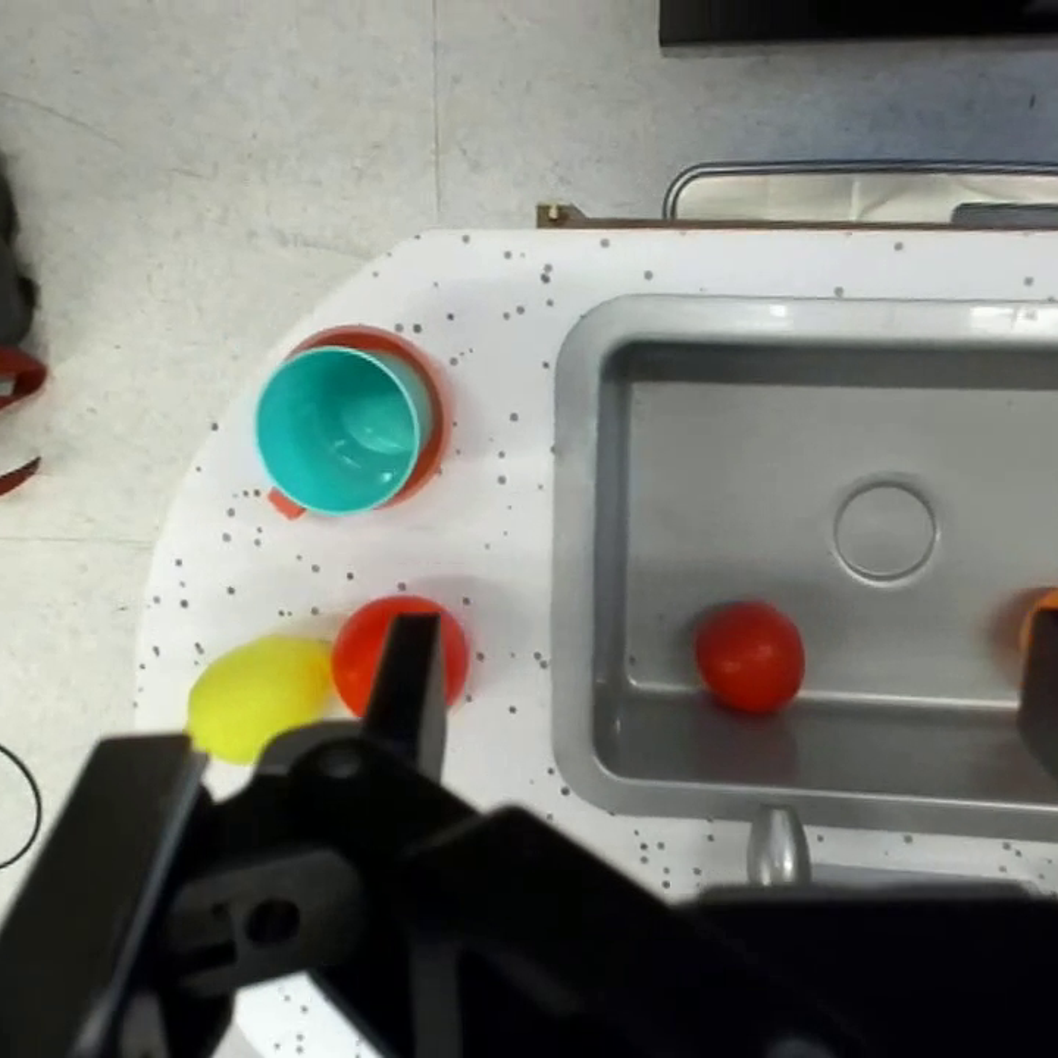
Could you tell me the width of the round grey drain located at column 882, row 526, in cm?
3.9 cm
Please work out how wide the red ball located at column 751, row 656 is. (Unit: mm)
41 mm
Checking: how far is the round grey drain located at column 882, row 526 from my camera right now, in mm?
431 mm
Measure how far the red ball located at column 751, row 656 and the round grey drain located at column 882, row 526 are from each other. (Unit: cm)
7.6 cm
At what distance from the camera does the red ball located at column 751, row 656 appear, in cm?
41.6 cm
